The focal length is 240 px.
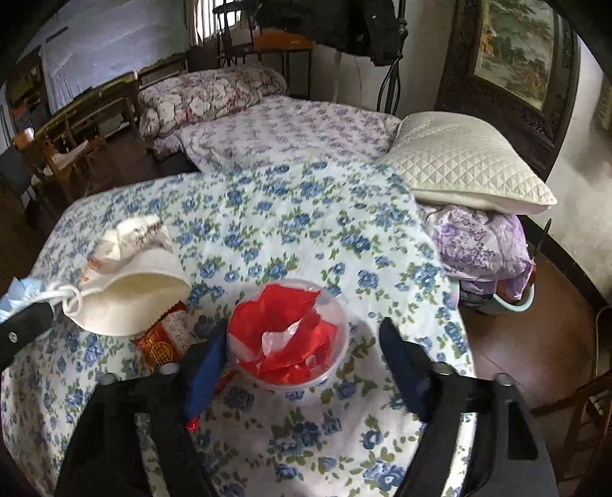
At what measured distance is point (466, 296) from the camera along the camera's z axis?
0.363m

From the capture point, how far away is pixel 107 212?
0.670 ft

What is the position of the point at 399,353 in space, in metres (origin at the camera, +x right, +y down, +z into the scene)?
(0.037, 0.037, 0.084)

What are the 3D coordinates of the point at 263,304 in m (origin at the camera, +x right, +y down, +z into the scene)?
(-0.021, 0.021, 0.111)

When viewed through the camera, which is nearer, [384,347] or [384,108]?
[384,347]

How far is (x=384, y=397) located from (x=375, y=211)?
148mm

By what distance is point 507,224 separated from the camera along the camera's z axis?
288 millimetres

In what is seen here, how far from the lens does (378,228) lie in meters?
0.183

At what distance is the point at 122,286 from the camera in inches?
4.36

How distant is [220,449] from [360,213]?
0.197 m

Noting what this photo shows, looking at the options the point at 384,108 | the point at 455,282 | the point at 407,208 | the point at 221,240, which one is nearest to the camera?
the point at 221,240

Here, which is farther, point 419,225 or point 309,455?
point 419,225

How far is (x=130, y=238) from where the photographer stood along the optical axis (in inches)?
5.50

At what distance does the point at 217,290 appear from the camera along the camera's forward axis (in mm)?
150

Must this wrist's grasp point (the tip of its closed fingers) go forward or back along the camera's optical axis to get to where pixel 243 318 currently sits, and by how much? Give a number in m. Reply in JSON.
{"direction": "back", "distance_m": 0.022}

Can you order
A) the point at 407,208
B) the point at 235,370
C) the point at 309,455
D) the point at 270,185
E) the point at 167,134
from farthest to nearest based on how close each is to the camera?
the point at 167,134
the point at 270,185
the point at 407,208
the point at 235,370
the point at 309,455

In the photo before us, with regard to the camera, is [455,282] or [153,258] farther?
[455,282]

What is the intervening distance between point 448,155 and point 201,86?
3.798ft

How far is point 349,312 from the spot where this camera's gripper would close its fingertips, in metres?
0.027

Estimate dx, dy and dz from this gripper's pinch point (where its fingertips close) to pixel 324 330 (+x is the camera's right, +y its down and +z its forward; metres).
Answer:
(0.007, -0.005, -0.026)

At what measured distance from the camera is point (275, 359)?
3.72 inches

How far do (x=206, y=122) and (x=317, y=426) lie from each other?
3.843ft

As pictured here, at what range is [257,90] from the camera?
102.9 cm

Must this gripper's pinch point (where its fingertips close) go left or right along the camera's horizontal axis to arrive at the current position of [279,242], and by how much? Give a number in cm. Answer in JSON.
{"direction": "left", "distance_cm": 2.1}

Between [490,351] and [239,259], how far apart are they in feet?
2.778

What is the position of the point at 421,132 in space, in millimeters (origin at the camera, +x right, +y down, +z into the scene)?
(329, -366, 545)

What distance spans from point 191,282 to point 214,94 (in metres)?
1.167
